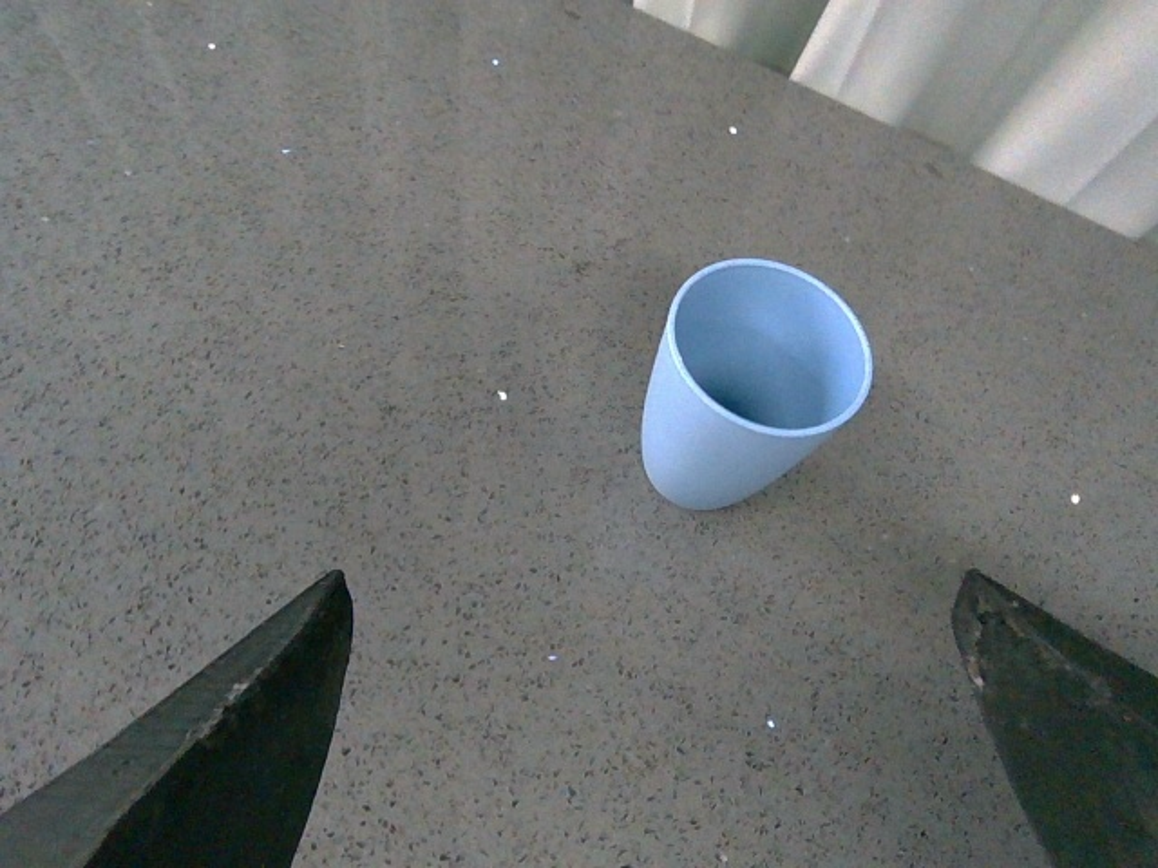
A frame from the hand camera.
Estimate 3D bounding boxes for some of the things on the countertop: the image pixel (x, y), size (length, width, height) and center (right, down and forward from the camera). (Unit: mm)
- light blue cup: [759, 362], [80, 77, 106], [63, -7, 309] mm

